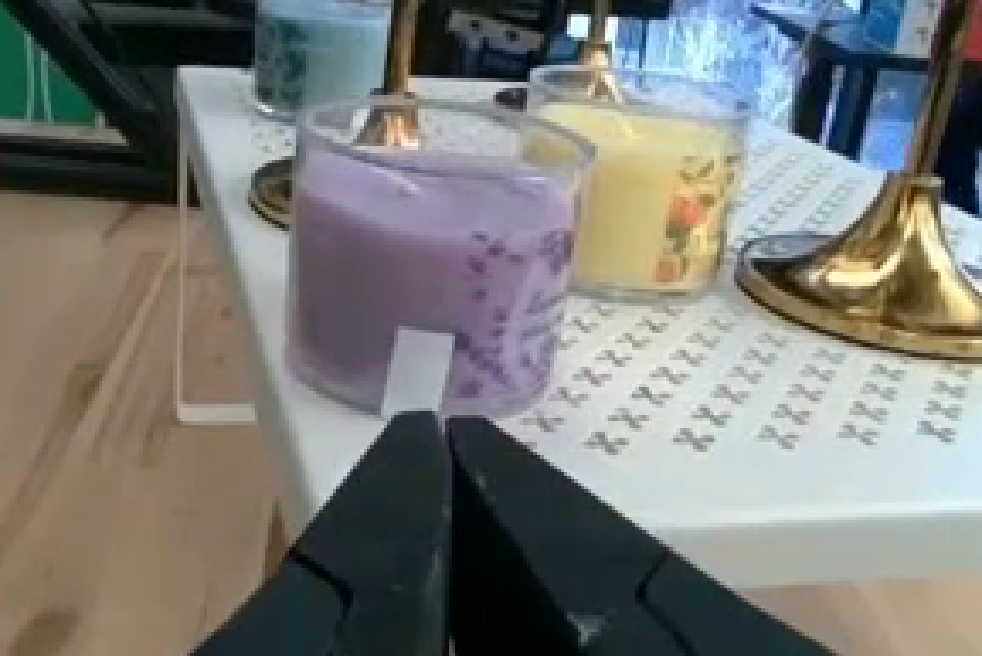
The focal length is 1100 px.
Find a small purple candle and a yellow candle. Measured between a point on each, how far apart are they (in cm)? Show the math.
Small purple candle: at (436, 229), depth ≈ 17.2 cm
Yellow candle: at (667, 161), depth ≈ 23.2 cm
Gap across the image ≈ 5.6 cm
Depth gap = 23.2 − 17.2 = 6.0 cm
Distance = √(gap across the image² + depth gap²) = √(5.6² + 6.0²) = 8.2 cm
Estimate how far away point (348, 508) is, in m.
0.082
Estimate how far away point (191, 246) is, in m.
0.691
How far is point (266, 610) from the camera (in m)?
0.066
